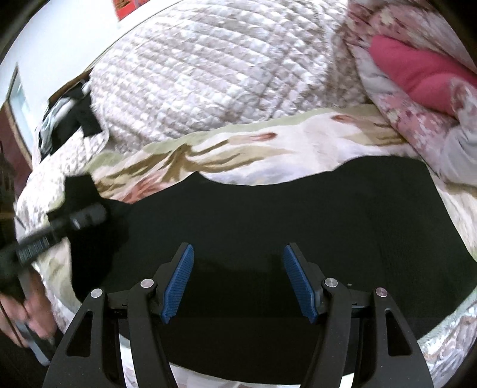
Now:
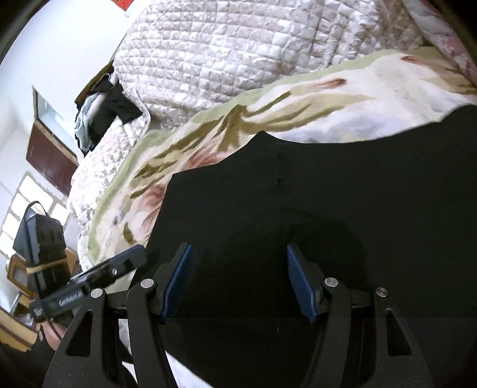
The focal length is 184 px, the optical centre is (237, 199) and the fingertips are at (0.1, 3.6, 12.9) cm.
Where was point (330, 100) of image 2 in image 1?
[256, 152]
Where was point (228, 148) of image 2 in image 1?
[170, 180]
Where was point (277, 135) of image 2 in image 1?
[209, 175]
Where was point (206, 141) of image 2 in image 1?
[153, 171]
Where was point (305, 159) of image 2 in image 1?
[225, 195]
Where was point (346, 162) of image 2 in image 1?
[250, 199]
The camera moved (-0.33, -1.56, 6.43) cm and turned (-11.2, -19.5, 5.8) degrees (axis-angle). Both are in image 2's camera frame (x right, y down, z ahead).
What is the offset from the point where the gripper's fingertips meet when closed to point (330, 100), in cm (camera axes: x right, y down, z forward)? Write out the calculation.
In image 1: (256, 152)
Lens distortion: too large to triangulate
Depth ≈ 18.1 cm
Right of the camera ≈ 11.5 cm
Down from the camera ≈ -12.2 cm
From the fingertips = (right, down, depth) - fingertips = (11.5, -12.2, 18.1) - (0.1, 3.6, 12.9) = (11.4, -15.8, 5.2) cm
Between the fingers? no
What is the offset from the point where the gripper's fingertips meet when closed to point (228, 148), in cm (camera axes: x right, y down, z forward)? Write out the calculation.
In image 1: (170, 180)
Lens distortion: small
Without the rotation = (170, 180) rotated by (11.2, 19.5, -5.8) degrees = (231, 148)
Disparity in x = 231 - 228 = 3 px, too small to triangulate
Depth ≈ 28.8 cm
Right of the camera ≈ -1.5 cm
Down from the camera ≈ -8.3 cm
From the fingertips = (right, down, depth) - fingertips = (-1.5, -8.3, 28.8) - (0.1, 3.6, 12.9) = (-1.6, -11.9, 15.9) cm
Between the fingers? no
